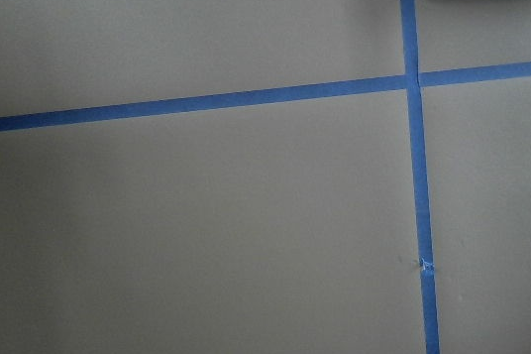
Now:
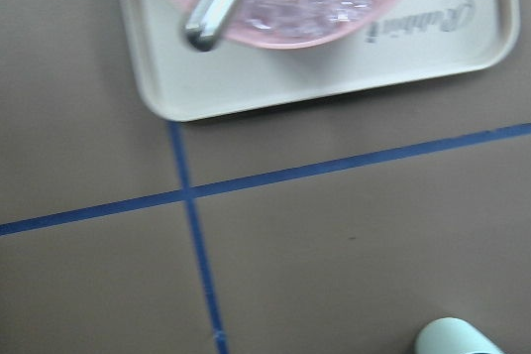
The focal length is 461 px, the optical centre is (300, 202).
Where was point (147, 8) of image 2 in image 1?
out of view
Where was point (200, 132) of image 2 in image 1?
[440, 4]
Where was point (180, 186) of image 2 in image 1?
[404, 71]
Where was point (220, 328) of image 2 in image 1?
[430, 259]
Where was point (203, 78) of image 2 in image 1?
out of view
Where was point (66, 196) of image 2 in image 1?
[261, 73]
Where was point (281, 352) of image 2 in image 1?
[502, 297]
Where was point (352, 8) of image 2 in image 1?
out of view
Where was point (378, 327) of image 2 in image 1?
out of view
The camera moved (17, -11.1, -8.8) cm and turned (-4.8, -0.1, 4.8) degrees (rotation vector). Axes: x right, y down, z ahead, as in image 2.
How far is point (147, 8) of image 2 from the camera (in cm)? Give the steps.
Same point in image 1: out of view, so can't triangulate
Depth by eye ≈ 37.3 cm
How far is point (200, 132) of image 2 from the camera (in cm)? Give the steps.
Same point in image 1: (440, 4)
Lens distortion: small
With the camera's turn undone = (440, 4) rotated by (4.8, 0.1, -4.8) degrees = (427, -55)
Disparity in x = 427 − 200 = 227 px
Pixels from centre = 427 − 300 = 127 px
Depth = (focal length × move right − pixels from centre × move ahead) ÷ disparity = (461 × 17 − 127 × (-8.8)) ÷ 227 = (7837 − (-1117.6)) ÷ 227 = 8954.6 ÷ 227 = 39.4 cm
